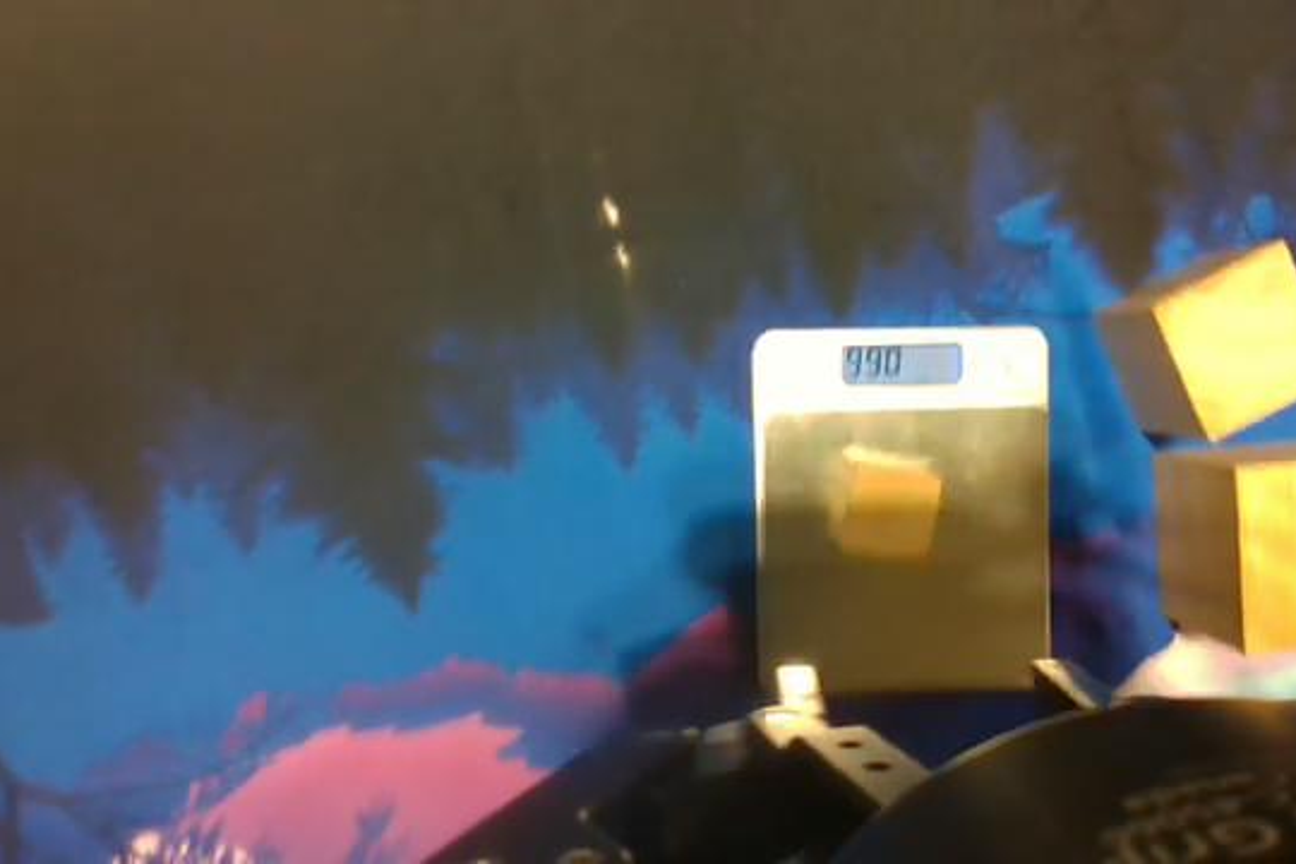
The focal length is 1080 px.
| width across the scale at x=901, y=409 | 104 millimeters. |
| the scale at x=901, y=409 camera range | 381 millimeters. |
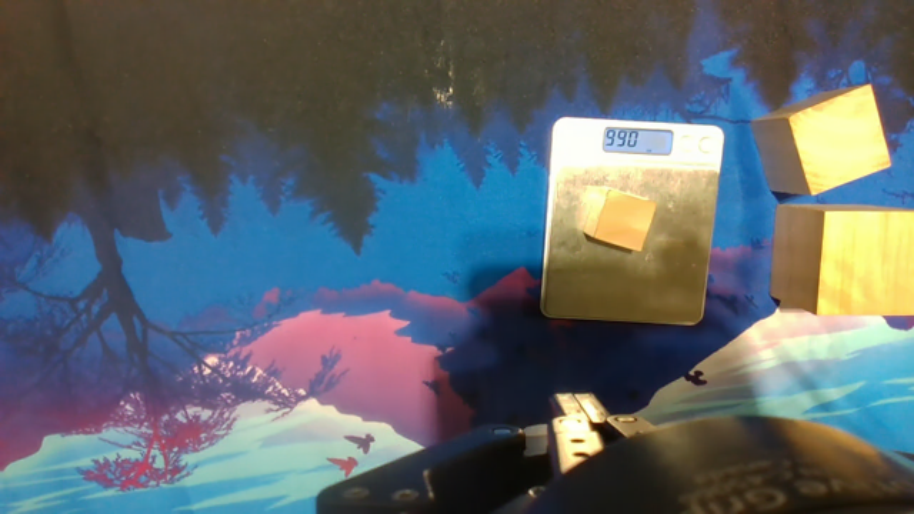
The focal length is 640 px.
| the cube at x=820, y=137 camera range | 363 millimeters. |
